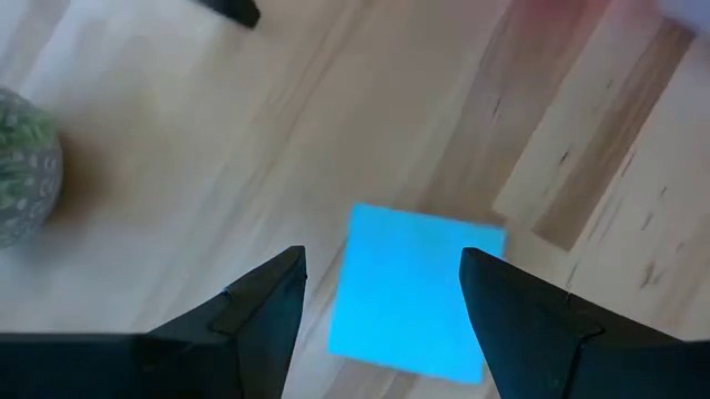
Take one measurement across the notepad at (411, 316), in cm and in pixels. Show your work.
Actual size ~ 7.4 cm
Edge pixels: (401, 371), (430, 215)
Size in pixels = sqrt((430 - 401)**2 + (371 - 215)**2) = 159 px
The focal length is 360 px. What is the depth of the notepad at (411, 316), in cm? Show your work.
Distance from the camera = focal length * actual size / size in pixels = 360 * 7.4 / 159 = 16.8 cm
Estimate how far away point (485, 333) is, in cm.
9.1
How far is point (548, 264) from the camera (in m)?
0.172
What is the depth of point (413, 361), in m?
0.167
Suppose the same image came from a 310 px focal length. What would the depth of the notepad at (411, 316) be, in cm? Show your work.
Distance from the camera = focal length * actual size / size in pixels = 310 * 7.4 / 159 = 14.4 cm
